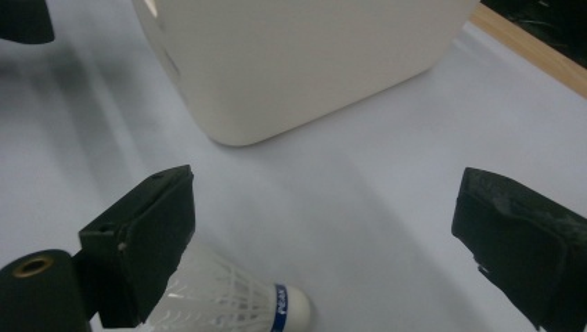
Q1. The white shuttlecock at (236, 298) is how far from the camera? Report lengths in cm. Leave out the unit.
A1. 14.6

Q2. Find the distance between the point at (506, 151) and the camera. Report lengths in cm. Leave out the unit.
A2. 25.4

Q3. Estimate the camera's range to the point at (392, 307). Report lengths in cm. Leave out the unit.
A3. 17.9

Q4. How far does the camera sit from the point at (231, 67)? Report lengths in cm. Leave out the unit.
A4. 15.1

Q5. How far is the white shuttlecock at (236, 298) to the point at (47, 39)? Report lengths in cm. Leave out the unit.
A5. 15.0

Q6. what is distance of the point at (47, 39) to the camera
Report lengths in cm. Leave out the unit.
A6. 13.8

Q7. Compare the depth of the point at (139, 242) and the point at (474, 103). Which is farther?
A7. point at (474, 103)

